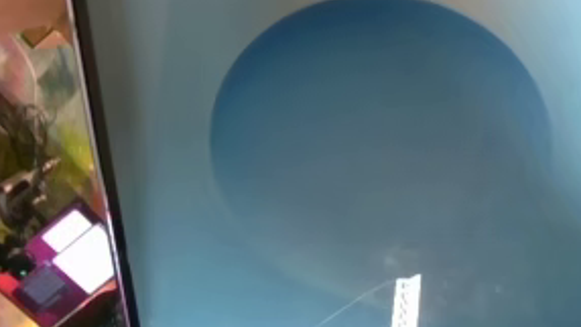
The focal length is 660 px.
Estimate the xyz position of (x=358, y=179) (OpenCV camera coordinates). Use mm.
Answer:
(9, 2, 86)

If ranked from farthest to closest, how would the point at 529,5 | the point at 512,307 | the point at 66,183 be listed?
the point at 66,183 → the point at 512,307 → the point at 529,5

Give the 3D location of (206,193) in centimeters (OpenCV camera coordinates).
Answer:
(-1.1, 0.4, 9.0)

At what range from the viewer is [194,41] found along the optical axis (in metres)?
0.080

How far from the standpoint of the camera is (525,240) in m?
0.086

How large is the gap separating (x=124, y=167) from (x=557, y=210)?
57 millimetres

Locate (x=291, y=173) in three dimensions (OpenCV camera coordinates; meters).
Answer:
(0.000, 0.001, 0.087)

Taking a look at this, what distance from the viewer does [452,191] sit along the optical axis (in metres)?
0.084

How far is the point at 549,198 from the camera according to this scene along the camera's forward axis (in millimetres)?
82

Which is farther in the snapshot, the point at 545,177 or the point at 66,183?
the point at 66,183

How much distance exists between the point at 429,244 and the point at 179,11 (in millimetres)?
44

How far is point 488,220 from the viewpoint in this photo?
0.280 feet

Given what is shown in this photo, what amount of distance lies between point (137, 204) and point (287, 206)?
0.80 inches

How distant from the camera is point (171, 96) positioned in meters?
0.085

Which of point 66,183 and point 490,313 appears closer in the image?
point 490,313

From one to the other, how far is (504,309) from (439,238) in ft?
0.049

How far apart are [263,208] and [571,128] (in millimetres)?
41

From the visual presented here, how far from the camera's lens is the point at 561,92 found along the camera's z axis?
0.075m

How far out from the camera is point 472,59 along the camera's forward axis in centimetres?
7.5

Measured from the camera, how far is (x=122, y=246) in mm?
96

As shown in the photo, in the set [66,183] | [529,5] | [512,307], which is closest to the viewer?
[529,5]
